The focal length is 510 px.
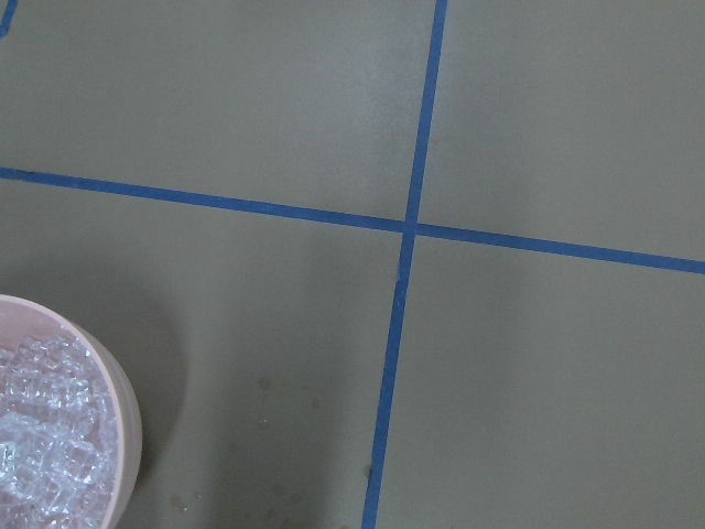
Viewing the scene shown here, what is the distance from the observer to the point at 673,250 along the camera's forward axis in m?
0.410

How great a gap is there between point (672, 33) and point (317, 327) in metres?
0.405

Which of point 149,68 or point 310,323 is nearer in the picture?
point 310,323

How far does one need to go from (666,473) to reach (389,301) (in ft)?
0.793

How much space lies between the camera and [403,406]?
1.289 feet

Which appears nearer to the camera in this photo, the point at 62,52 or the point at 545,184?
the point at 545,184

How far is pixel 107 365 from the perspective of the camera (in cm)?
31.9

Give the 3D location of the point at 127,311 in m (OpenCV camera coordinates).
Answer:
(-0.185, 0.040, 0.416)

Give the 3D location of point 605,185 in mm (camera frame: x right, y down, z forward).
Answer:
(209, -64, 423)

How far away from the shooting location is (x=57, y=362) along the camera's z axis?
36.8 cm

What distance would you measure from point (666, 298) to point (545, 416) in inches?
5.35

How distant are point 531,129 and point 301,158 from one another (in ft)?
0.650

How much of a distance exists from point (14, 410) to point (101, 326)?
0.083 meters

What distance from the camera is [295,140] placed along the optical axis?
1.446ft

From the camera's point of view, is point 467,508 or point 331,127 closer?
point 467,508

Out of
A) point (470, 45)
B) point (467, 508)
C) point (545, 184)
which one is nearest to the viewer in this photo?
point (467, 508)

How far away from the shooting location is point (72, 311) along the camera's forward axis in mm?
417

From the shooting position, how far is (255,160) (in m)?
0.438

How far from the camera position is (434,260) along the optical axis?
41.5 cm

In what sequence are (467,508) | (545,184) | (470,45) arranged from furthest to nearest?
(470,45), (545,184), (467,508)

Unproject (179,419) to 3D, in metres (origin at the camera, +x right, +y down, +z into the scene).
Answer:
(-0.136, 0.122, 0.397)

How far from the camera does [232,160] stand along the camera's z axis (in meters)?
0.439

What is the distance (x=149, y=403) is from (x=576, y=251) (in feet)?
1.186
